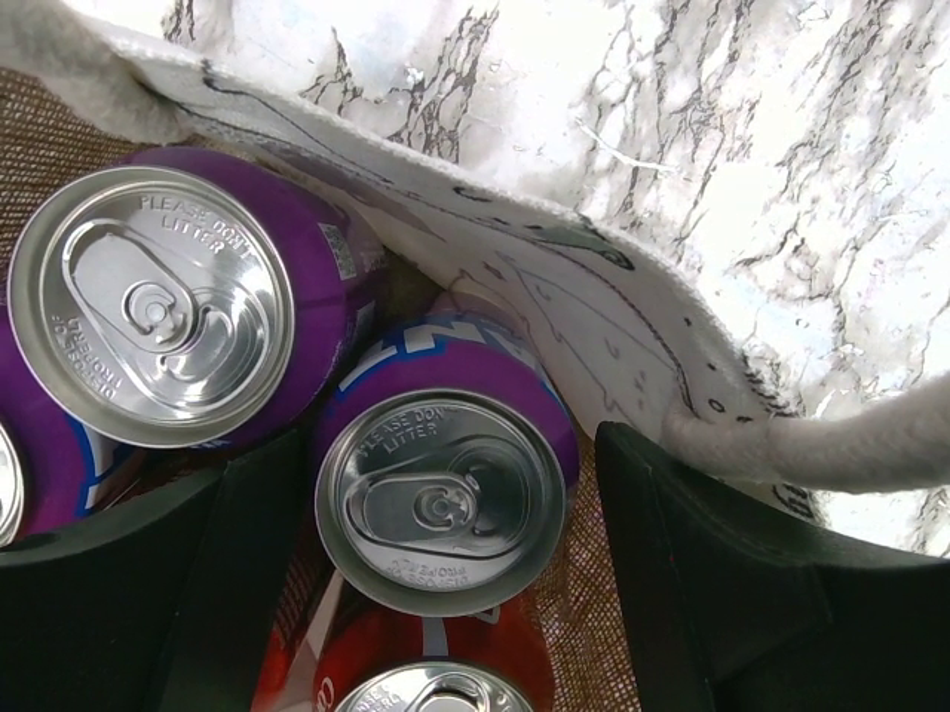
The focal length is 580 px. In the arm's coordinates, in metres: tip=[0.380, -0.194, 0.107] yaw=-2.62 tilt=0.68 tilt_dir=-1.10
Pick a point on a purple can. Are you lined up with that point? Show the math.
Purple can: at (441, 502)
Going straight down, the gripper lands at: (452, 436)
Gap right in the picture ≈ -0.002 m
Gap up in the picture ≈ -0.006 m
Picture right, in the arm's axes = (cos(yaw), sin(yaw)) = (cos(-2.62), sin(-2.62)) = (-0.867, -0.498)
Picture up, in the arm's axes = (-sin(yaw), cos(yaw)) = (0.498, -0.867)
Move = gap right × picture right + gap up × picture up = -0.002 × (-0.867, -0.498) + (-0.006) × (0.498, -0.867) = (-0.001, 0.006) m
Target = tip + move = (0.380, -0.194) + (-0.001, 0.006) = (0.379, -0.188) m
Distance to move = √((-0.001)² + 0.006²) = 0.006 m
Lined up (within 0.02 m)? 0.006 < 0.02, so yes
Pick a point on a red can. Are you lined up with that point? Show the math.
Red can: at (432, 689)
Going straight down, the gripper lands at: (452, 436)
Gap right in the picture ≈ -0.006 m
Gap up in the picture ≈ -0.057 m
Picture right, in the arm's axes = (cos(yaw), sin(yaw)) = (cos(-2.62), sin(-2.62)) = (-0.867, -0.498)
Picture up, in the arm's axes = (-sin(yaw), cos(yaw)) = (0.498, -0.867)
Move = gap right × picture right + gap up × picture up = -0.006 × (-0.867, -0.498) + (-0.057) × (0.498, -0.867) = (-0.023, 0.052) m
Target = tip + move = (0.380, -0.194) + (-0.023, 0.052) = (0.357, -0.142) m
Distance to move = √((-0.023)² + 0.052²) = 0.057 m
Lined up (within 0.02 m)? 0.057 ≥ 0.02, so no
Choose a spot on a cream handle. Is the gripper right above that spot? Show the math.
Cream handle: at (831, 445)
Going straight down, the gripper lands at: (452, 436)
Gap right in the picture ≈ 0.047 m
Gap up in the picture ≈ 0.024 m
Picture right, in the arm's axes = (cos(yaw), sin(yaw)) = (cos(-2.62), sin(-2.62)) = (-0.867, -0.498)
Picture up, in the arm's axes = (-sin(yaw), cos(yaw)) = (0.498, -0.867)
Move = gap right × picture right + gap up × picture up = 0.047 × (-0.867, -0.498) + 0.024 × (0.498, -0.867) = (-0.029, -0.044) m
Target = tip + move = (0.380, -0.194) + (-0.029, -0.044) = (0.351, -0.238) m
Distance to move = √((-0.029)² + (-0.044)²) = 0.053 m
Lined up (within 0.02 m)? 0.053 ≥ 0.02, so no
